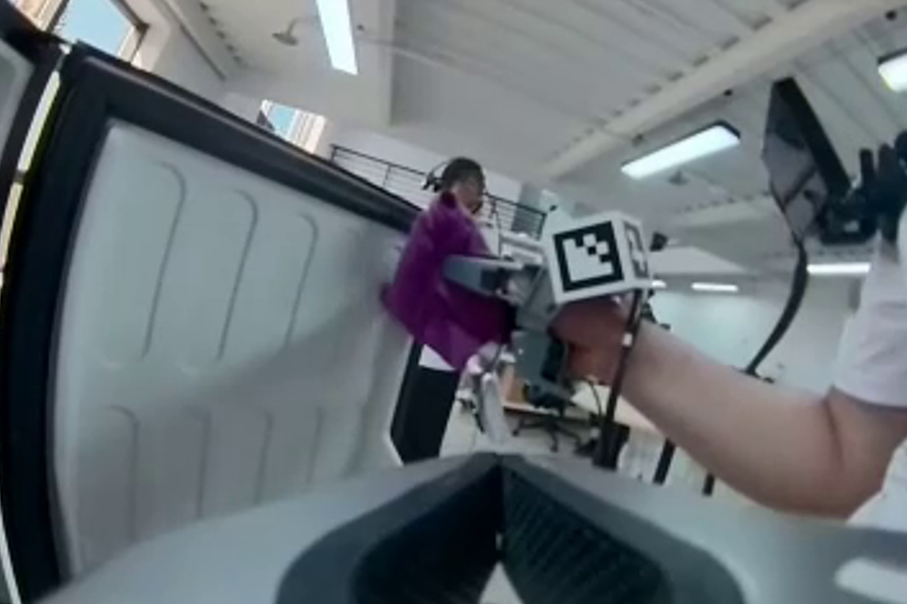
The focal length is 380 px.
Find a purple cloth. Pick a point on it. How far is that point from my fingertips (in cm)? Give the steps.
Where the fingertips would meet: pixel (520, 443), depth ≈ 11.0 cm
Purple cloth: pixel (453, 322), depth ≈ 37.8 cm
Ahead = object depth - fingertip depth = 37.8 - 11.0 = 26.8 cm
Right of the fingertips ≈ -4.9 cm
Down from the fingertips ≈ 0.2 cm
Straight-line distance = √(ahead² + right² + down²) = √(26.8² + (-4.9)² + 0.2²) = 27.2 cm
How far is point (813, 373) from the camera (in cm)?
425.1
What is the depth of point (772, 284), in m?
4.811
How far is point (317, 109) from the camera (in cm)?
348.4
